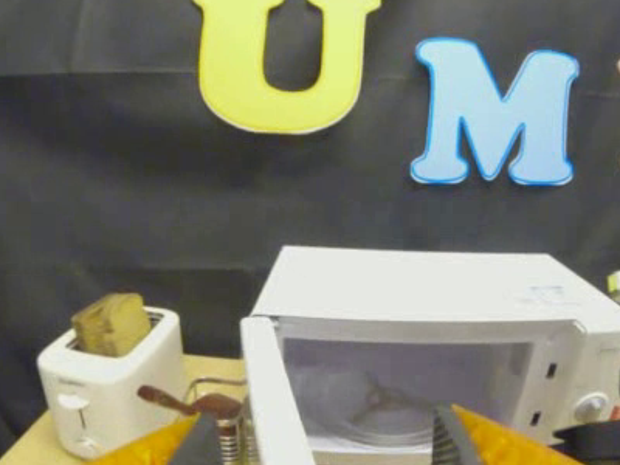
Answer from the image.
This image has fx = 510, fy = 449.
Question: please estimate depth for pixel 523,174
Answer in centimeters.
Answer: 96.5 centimeters

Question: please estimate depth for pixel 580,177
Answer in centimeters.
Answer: 96.8 centimeters

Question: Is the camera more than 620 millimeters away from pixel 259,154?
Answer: yes

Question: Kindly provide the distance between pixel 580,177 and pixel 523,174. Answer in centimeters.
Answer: 14.8 centimeters

